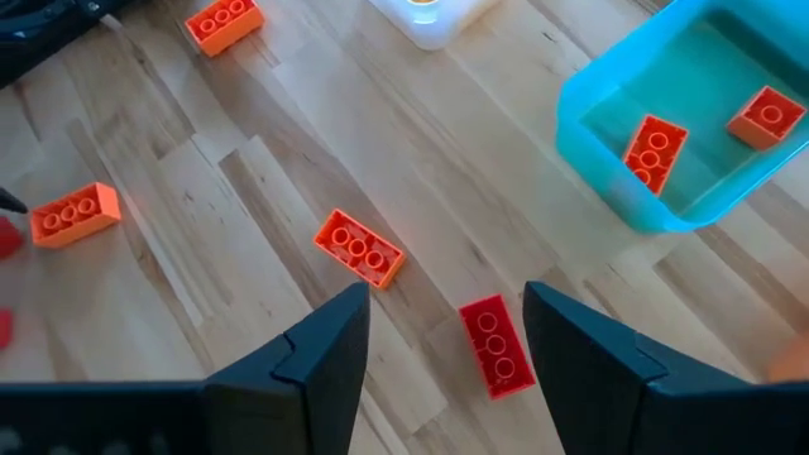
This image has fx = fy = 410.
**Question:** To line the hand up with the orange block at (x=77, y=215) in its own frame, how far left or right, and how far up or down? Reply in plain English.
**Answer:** In the gripper frame, pointing the fingers straight at the orange block at (x=77, y=215) calls for a shift of 11.8 in to the left and 2.2 in down.

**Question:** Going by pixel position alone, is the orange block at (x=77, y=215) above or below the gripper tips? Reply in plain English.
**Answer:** In the image, the orange block at (x=77, y=215) is above the gripper tips.

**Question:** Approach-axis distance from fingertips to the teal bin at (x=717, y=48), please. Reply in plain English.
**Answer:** 10.7 in more.

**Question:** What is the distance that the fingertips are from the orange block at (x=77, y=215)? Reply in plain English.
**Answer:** About 15.1 in straight-line.

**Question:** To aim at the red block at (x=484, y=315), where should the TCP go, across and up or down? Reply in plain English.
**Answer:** Translate 1.6 in to the right and 4.1 in down.

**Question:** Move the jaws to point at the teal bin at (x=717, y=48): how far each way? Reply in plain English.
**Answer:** Move 9.5 in to the right and 3.0 in up to align with the teal bin at (x=717, y=48).

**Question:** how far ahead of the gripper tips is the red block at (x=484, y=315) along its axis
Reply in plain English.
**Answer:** 6.0 in along the approach axis.

